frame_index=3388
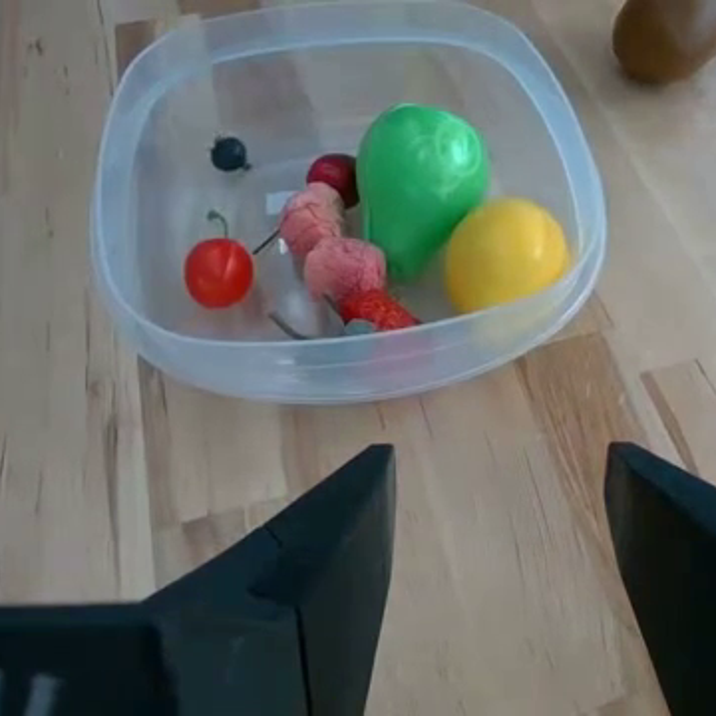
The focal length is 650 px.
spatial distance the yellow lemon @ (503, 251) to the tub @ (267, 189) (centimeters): 11.8
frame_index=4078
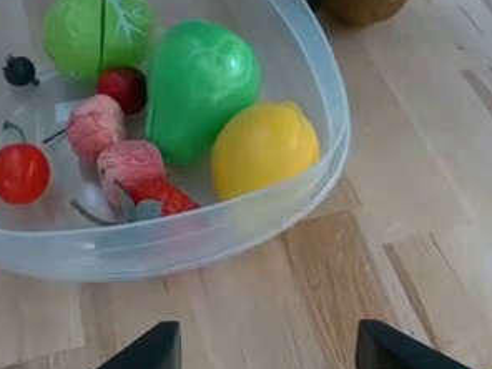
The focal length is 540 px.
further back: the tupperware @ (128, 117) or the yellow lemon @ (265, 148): tupperware
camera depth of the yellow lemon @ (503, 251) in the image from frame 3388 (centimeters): 21.6
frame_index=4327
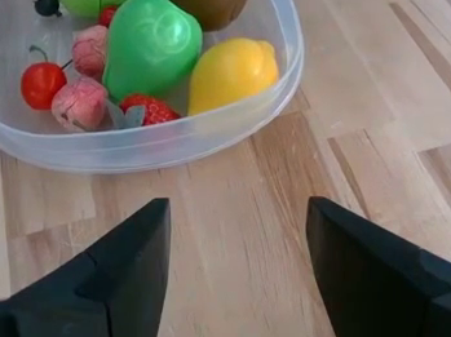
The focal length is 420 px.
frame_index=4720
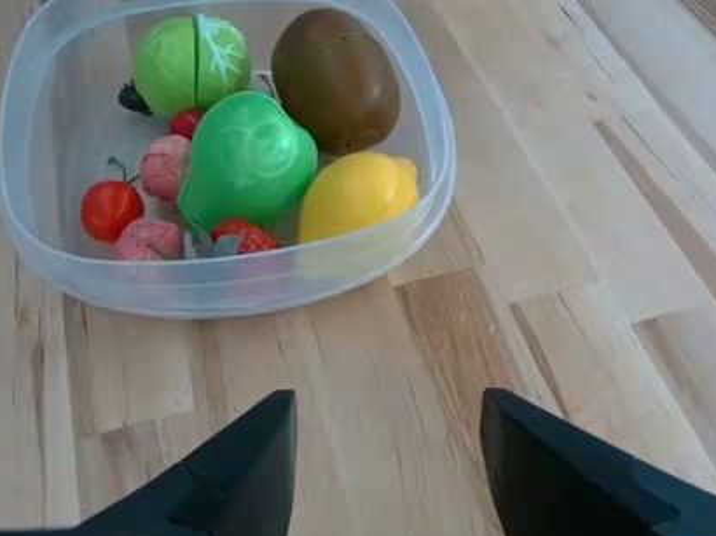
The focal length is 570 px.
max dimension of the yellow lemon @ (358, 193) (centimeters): 4.5
